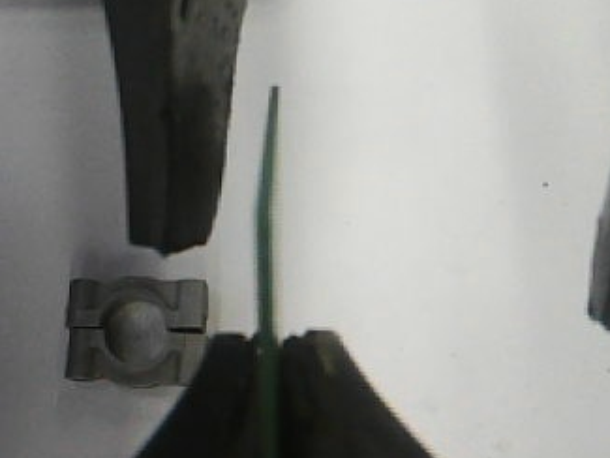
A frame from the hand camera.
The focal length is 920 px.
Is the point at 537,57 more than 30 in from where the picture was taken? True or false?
False
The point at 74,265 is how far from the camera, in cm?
36.1 cm
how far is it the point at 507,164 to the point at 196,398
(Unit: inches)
10.9 in
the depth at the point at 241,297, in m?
0.355 m
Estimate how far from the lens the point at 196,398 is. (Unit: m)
0.107 m
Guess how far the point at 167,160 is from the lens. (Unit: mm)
125 mm
